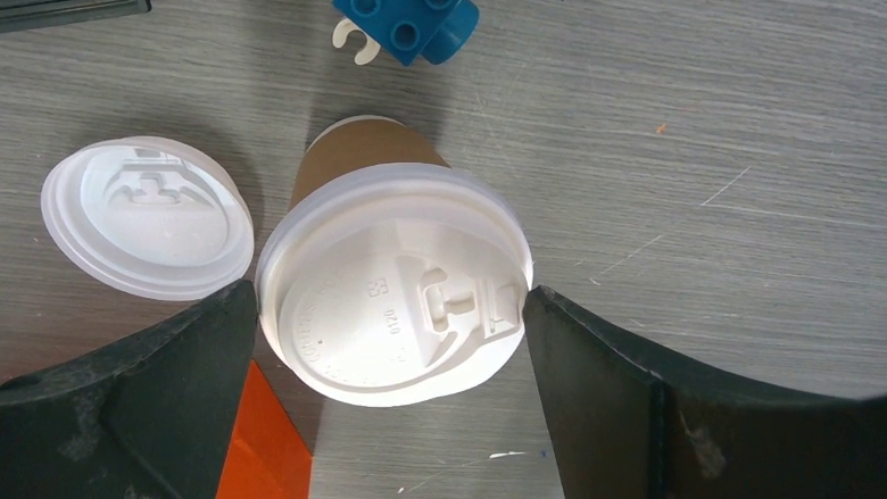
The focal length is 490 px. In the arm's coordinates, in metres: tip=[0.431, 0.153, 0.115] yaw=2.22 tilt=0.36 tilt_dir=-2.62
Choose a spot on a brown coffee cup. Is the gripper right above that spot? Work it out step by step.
Brown coffee cup: at (366, 141)
Where the gripper would land: (388, 292)
Offset right in the image ≈ -0.006 m
Offset up in the image ≈ 0.027 m
Image right, in the arm's axes = (cos(yaw), sin(yaw)) = (cos(2.22), sin(2.22)) = (-0.605, 0.797)
Image up, in the arm's axes = (-sin(yaw), cos(yaw)) = (-0.797, -0.605)
Move = offset right * image right + offset up * image up = -0.006 * (-0.605, 0.797) + 0.027 * (-0.797, -0.605) = (-0.018, -0.021) m
New position = tip + move = (0.431, 0.153) + (-0.018, -0.021) = (0.413, 0.132) m
Distance to move = sqrt((-0.018)^2 + (-0.021)^2) = 0.028 m
Lined up (within 0.02 m)? 0.028 >= 0.02, so no
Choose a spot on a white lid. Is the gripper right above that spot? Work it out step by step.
White lid: at (141, 202)
Where the gripper would land: (388, 292)
Offset right in the image ≈ -0.113 m
Offset up in the image ≈ -0.012 m (as if seen from straight overhead; perspective puts the point's pixel above the landing spot)
Image right, in the arm's axes = (cos(yaw), sin(yaw)) = (cos(2.22), sin(2.22)) = (-0.605, 0.797)
Image up, in the arm's axes = (-sin(yaw), cos(yaw)) = (-0.797, -0.605)
Move = offset right * image right + offset up * image up = -0.113 * (-0.605, 0.797) + (-0.012) * (-0.797, -0.605) = (0.078, -0.083) m
New position = tip + move = (0.431, 0.153) + (0.078, -0.083) = (0.509, 0.070) m
Distance to move = sqrt(0.078^2 + (-0.083)^2) = 0.114 m
Lined up (within 0.02 m)? 0.114 >= 0.02, so no
